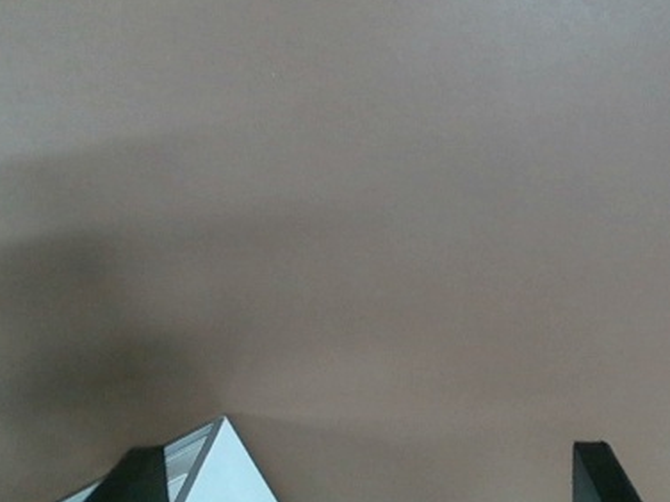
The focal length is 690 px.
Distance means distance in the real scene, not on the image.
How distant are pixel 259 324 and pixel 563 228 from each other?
29.2cm

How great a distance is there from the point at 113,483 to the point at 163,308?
52.6 centimetres

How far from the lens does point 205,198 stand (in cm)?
62.6

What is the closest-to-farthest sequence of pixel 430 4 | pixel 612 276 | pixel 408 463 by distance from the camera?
pixel 430 4, pixel 612 276, pixel 408 463

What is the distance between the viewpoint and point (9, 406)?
0.69 meters

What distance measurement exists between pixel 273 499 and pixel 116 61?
0.42 metres

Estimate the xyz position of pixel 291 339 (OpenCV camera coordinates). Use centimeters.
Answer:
(-3.8, 8.0, 65.1)

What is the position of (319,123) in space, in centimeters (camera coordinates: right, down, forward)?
(-1.2, -11.2, 60.4)

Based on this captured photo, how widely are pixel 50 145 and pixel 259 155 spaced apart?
0.594 ft

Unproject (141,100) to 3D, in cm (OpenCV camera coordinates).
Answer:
(-16.6, -13.1, 61.1)

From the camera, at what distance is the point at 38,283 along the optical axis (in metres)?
0.66

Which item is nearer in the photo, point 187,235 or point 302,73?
point 302,73

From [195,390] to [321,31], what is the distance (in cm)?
34.9

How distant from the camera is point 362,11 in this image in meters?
0.58

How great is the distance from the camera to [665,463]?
0.66 metres

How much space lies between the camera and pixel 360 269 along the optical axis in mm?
631

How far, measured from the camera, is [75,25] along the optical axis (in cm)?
60.0

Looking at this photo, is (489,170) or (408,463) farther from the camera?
(408,463)

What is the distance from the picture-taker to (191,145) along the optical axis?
0.62 meters

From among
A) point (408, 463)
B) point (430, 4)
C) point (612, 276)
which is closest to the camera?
point (430, 4)

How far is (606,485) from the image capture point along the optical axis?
126 mm

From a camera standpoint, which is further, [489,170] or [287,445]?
[287,445]

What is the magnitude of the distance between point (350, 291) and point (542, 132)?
0.22 m
